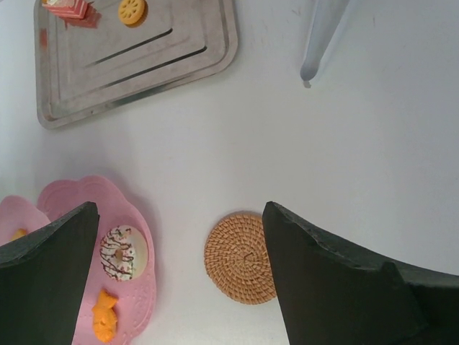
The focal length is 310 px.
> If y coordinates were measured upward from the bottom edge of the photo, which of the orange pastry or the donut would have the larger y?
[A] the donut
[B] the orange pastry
A
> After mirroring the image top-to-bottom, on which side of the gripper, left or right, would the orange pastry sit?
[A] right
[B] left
B
